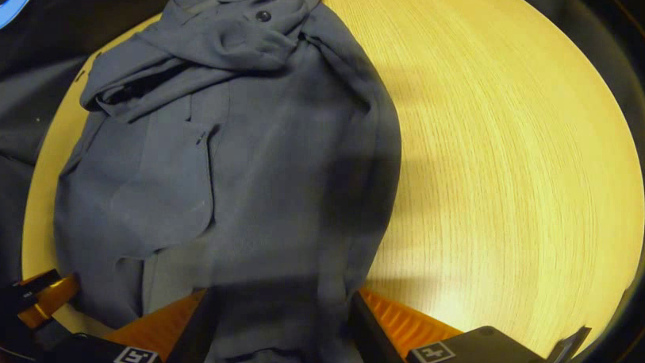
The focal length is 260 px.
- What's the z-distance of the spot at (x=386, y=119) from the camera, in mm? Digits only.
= 179
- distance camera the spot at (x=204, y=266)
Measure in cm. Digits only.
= 15.6
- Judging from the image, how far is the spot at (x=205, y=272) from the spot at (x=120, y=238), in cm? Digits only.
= 10.2
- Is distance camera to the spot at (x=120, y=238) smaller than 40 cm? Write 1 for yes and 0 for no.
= 1
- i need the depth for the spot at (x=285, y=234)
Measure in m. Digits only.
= 0.157
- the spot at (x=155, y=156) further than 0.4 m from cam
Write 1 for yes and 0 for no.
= 0
